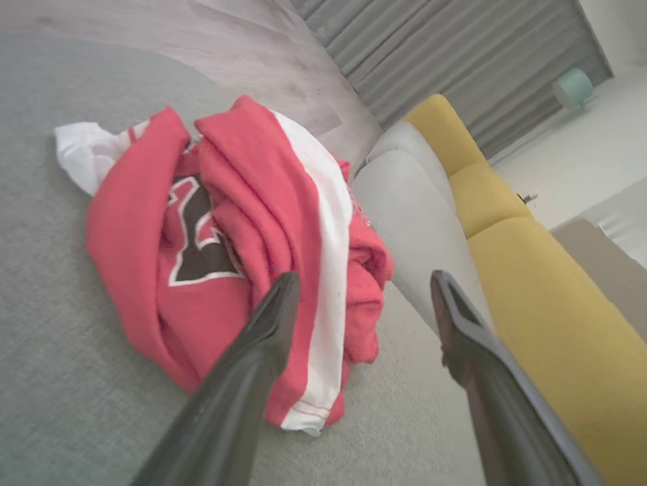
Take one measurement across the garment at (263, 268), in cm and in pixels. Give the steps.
Real size ≈ 17.5 cm
Edge pixels: (105, 177), (374, 332)
Size in the image = √((374 − 105)² + (332 − 177)²) = 310 px
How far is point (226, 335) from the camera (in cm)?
14.8
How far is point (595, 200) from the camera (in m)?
1.785
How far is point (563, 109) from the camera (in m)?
3.255
